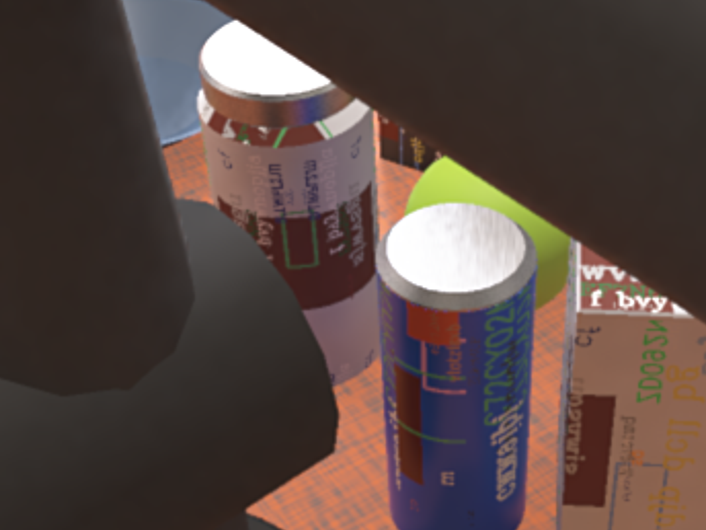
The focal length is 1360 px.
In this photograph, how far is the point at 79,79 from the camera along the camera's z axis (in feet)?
1.006

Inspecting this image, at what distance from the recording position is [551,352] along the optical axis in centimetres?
59.1

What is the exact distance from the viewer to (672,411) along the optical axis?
0.407m

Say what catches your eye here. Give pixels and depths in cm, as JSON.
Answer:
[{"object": "jar", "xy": [298, 185], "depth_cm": 50.4}, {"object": "can", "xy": [456, 374], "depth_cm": 44.3}]

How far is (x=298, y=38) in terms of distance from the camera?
0.776 feet
